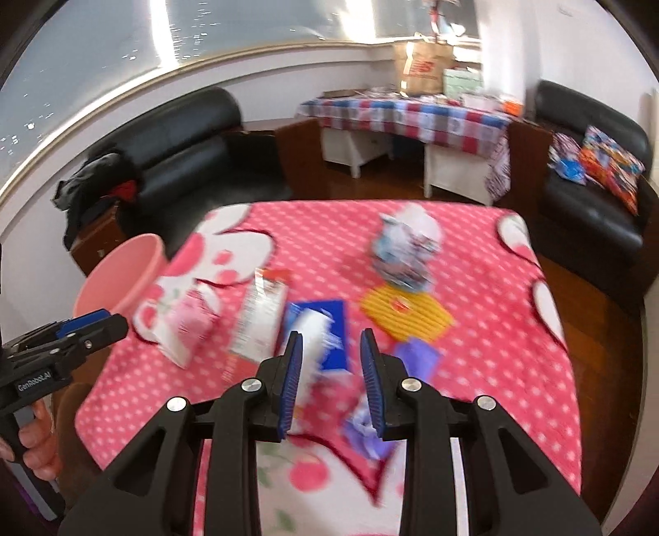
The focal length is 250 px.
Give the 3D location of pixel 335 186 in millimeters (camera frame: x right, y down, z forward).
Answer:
(35, -544, 1554)

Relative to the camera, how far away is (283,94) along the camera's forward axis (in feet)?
4.434

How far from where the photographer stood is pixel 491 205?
1014mm

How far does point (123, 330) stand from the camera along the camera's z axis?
0.135 meters

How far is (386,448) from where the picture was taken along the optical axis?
0.146 metres

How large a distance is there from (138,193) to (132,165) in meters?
0.176

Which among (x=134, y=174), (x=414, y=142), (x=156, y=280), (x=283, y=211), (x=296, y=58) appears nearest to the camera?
(x=156, y=280)

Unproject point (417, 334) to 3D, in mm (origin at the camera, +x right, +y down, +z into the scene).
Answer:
(76, 54, 208)

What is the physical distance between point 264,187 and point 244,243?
0.580 m

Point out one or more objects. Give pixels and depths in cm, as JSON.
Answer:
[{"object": "yellow wrapper", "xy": [406, 309], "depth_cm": 22.5}, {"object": "table", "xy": [515, 330], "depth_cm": 19.4}, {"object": "crumpled wad", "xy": [406, 252], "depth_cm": 20.1}, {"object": "blue packet", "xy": [325, 326], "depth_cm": 18.6}]

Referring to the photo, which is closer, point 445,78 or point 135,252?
point 135,252

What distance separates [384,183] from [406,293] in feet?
4.633

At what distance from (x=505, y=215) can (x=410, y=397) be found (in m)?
0.344

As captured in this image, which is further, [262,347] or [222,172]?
[222,172]

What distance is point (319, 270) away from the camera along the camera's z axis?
0.298m

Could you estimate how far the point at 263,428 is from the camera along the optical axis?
0.064 metres

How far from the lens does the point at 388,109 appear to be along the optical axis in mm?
1074

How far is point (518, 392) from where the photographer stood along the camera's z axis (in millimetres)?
153
